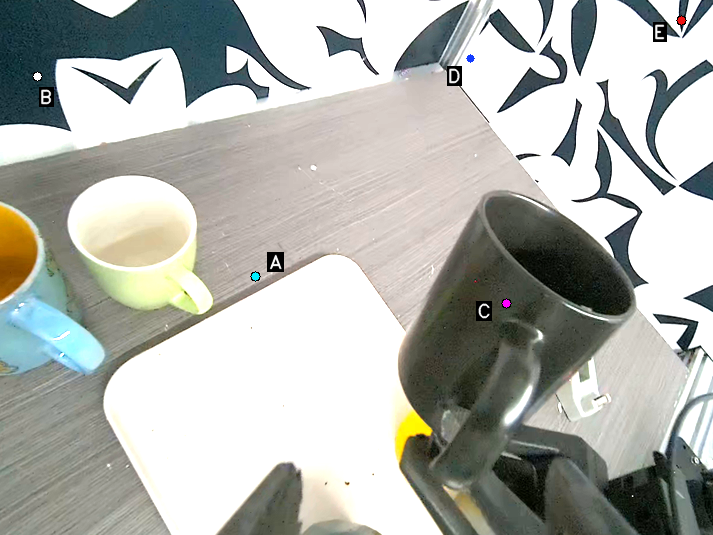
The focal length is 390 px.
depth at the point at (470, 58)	78.6 centimetres
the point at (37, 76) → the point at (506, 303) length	49.9 centimetres
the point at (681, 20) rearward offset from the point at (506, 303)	34.8 centimetres
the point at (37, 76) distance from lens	43.4 centimetres
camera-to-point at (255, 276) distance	46.3 centimetres
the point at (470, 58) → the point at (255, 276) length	63.5 centimetres
